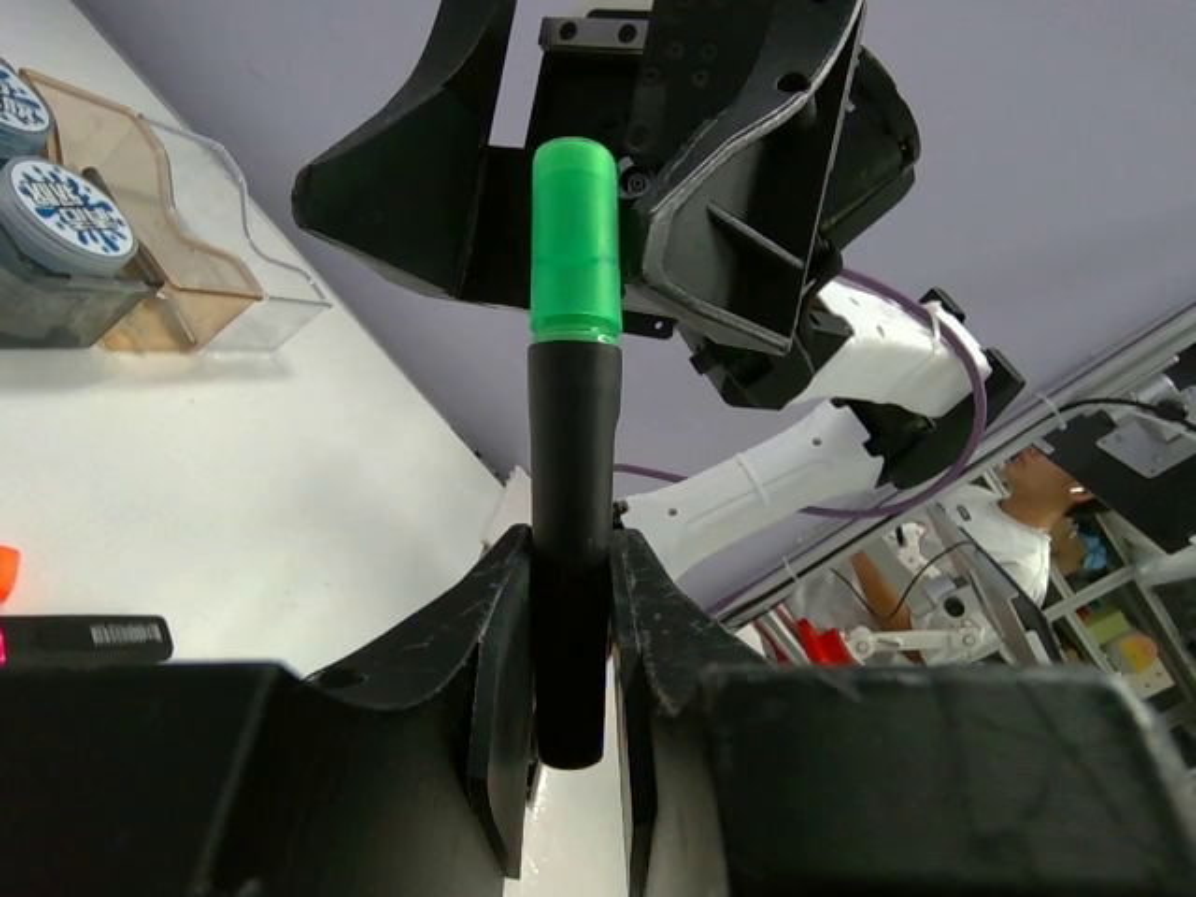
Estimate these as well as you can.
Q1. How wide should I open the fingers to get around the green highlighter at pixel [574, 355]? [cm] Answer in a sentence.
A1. A gripper closing on the green highlighter at pixel [574, 355] needs an opening of about 1.4 cm.

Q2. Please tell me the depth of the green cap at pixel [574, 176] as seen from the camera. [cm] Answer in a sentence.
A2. The range from the camera to the green cap at pixel [574, 176] is 12.5 cm.

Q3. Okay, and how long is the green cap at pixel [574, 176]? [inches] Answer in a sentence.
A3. A ruler laid along the green cap at pixel [574, 176] would read about 1.4 in.

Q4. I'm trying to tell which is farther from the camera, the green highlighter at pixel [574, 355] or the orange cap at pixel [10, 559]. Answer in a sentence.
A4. Of the pair the green highlighter at pixel [574, 355] and the orange cap at pixel [10, 559], the one farther out is the orange cap.

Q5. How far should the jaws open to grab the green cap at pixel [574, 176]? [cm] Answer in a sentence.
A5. For the green cap at pixel [574, 176], the width is 1.5 cm.

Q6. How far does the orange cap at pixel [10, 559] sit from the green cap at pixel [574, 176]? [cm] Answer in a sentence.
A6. As the crow flies, the green cap at pixel [574, 176] to the orange cap at pixel [10, 559] is 31.4 cm.

